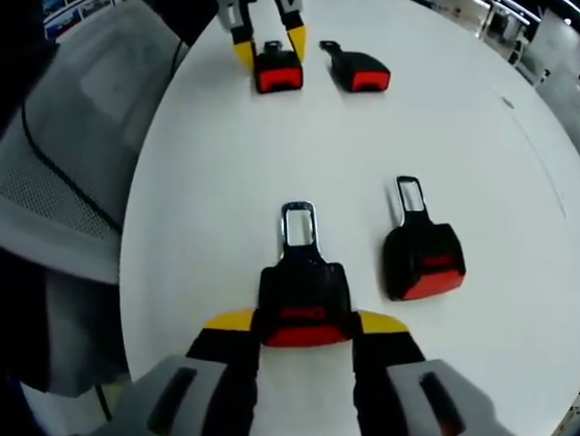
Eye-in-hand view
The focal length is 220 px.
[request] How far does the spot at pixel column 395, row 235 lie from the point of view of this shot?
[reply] 129 millimetres
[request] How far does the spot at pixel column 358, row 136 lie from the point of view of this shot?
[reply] 179 millimetres
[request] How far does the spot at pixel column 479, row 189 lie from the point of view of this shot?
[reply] 154 millimetres
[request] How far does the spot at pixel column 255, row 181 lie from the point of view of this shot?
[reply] 165 millimetres
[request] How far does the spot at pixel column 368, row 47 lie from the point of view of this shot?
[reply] 264 millimetres
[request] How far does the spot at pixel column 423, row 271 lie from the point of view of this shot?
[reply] 105 millimetres
